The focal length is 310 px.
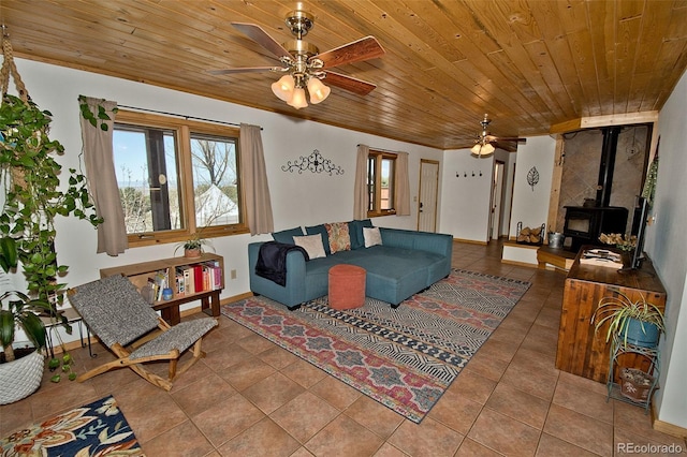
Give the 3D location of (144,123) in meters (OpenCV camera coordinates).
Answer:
(-2.01, -1.05, 3.12)

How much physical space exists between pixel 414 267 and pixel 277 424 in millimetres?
2573

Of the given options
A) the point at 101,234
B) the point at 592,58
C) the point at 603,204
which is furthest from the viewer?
the point at 603,204

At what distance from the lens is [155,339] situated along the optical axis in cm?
247

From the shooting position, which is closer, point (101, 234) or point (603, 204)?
point (101, 234)

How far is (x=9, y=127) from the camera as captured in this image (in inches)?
81.7

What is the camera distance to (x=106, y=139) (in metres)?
2.81

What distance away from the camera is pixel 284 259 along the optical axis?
355 cm

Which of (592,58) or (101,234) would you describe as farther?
(101,234)

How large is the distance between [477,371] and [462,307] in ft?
4.41

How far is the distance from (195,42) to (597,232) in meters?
5.84

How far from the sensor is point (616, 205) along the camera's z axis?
5.04m

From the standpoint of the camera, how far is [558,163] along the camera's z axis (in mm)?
5566

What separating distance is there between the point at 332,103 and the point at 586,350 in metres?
3.54

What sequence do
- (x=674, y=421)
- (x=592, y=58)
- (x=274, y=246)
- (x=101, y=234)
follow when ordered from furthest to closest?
(x=274, y=246) > (x=101, y=234) > (x=592, y=58) > (x=674, y=421)

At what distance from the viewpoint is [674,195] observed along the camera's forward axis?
229 cm

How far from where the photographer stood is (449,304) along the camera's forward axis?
153 inches

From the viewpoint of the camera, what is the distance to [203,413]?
207 cm

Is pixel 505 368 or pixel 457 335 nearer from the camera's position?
pixel 505 368

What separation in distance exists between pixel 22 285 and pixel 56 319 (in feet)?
1.76

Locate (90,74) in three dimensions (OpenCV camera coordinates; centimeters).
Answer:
(-224, -137, 275)

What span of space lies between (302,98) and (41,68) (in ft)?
7.64

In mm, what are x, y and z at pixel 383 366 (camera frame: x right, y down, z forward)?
(334, 1144, 2574)
